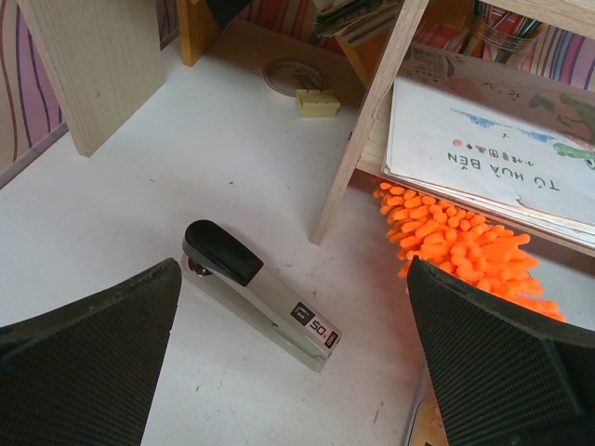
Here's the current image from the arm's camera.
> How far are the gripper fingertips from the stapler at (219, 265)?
Roughly 0.136 m.
